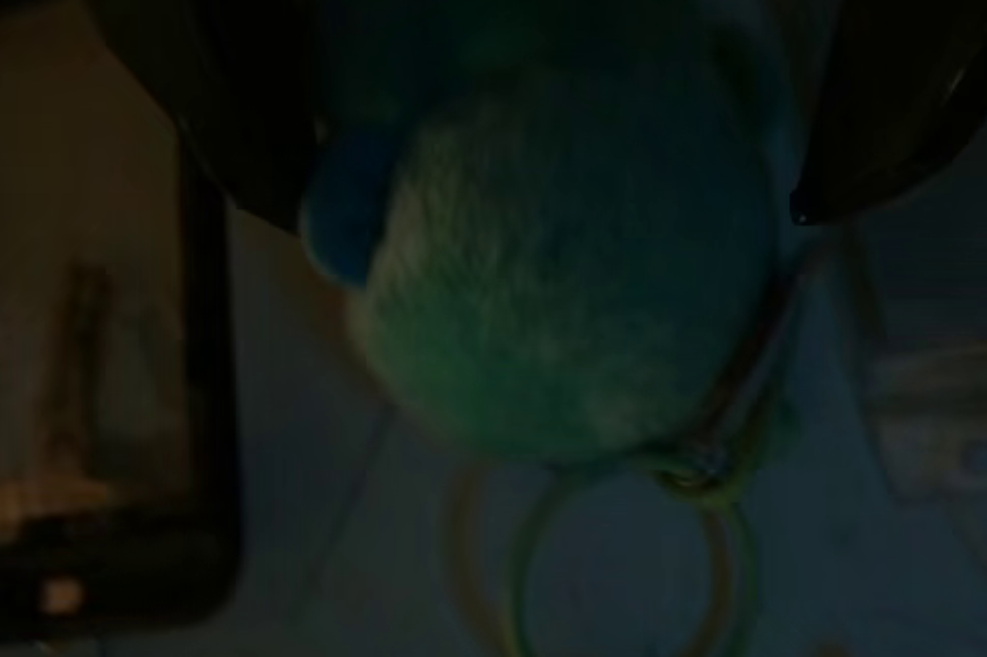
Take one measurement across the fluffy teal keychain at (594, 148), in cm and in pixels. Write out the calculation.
Physical size: about 5.4 cm
Edge pixels: (328, 144), (757, 152)
Size in pixels = sqrt((757 - 328)^2 + (152 - 144)^2) = 429 px
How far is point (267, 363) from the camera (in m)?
0.158
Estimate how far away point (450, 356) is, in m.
0.091
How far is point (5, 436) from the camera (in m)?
0.155
